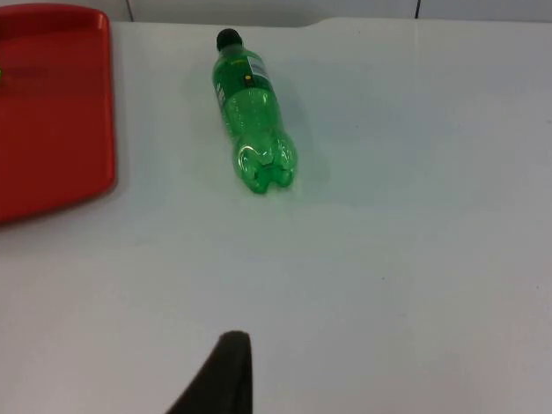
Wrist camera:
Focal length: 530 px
(1) Camera-wise, pixel <266, 198> or pixel <452, 351>, which is closer? Format: JSON
Solution: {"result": "pixel <452, 351>"}
(2) Distance of pixel <482, 309> from the lens (m)? Format: JSON
Solution: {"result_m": 0.426}
(3) I'm trying to figure out if pixel <280, 283> or pixel <349, 93> is closer to the camera. Which? Format: JSON
Solution: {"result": "pixel <280, 283>"}
(4) Which has more distance from the camera: pixel <114, 127> or pixel <528, 182>? Format: JSON
Solution: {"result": "pixel <114, 127>"}
(5) In three-dimensional space, how far apart are pixel <114, 127> and pixel <528, 182> (m)? Format: JSON
Solution: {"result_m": 0.431}
(6) How much is the distance from pixel <482, 309> to pixel <452, 351> (m)? Format: JSON
Solution: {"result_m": 0.047}
